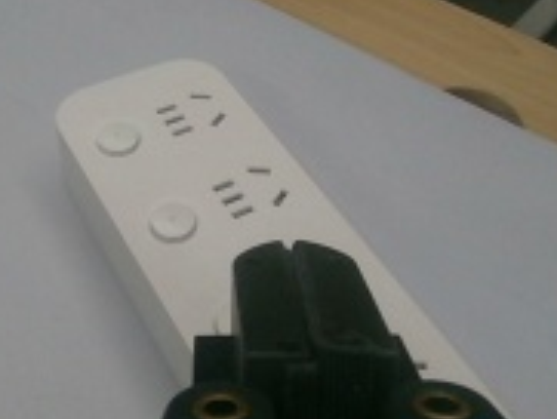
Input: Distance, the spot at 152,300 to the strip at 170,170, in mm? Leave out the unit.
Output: 47
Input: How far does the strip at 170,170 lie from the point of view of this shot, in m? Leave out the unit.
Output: 0.225
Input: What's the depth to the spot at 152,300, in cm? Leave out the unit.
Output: 20.2
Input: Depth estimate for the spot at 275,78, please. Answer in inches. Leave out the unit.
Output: 12.3
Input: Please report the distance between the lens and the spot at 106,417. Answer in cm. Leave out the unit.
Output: 20.0
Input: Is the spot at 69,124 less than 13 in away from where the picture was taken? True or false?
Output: True
